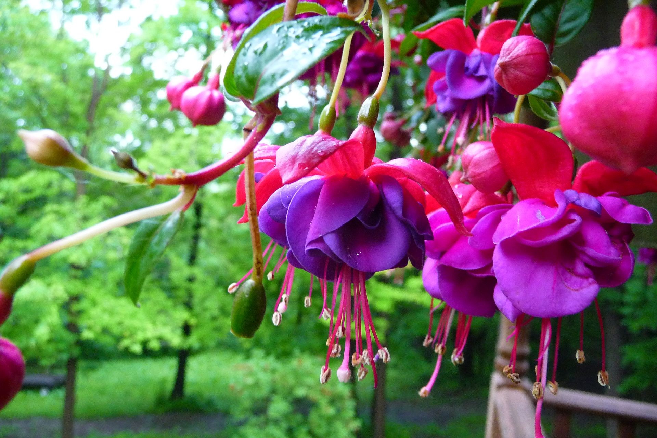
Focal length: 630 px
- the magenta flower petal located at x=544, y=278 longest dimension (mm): 32
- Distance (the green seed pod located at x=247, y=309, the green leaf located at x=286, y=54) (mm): 77
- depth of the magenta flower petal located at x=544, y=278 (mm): 185
